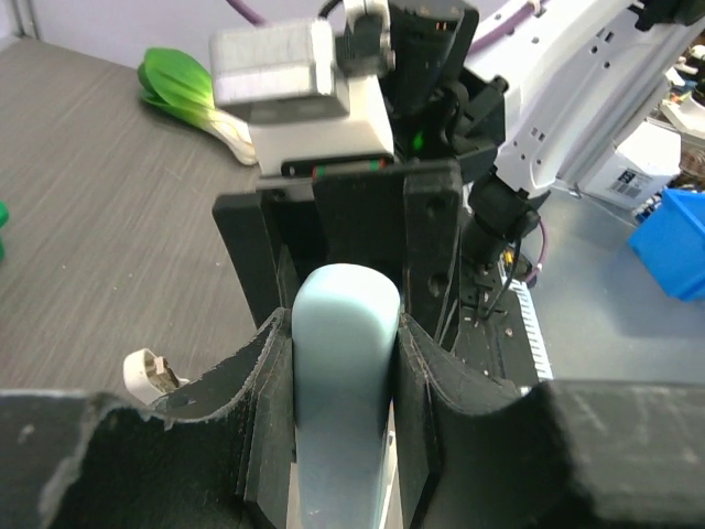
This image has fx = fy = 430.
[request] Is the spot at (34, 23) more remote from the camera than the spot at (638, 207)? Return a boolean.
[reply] False
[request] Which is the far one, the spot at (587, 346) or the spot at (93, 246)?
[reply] The spot at (587, 346) is deeper.
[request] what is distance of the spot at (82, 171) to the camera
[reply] 21.0 inches, roughly.
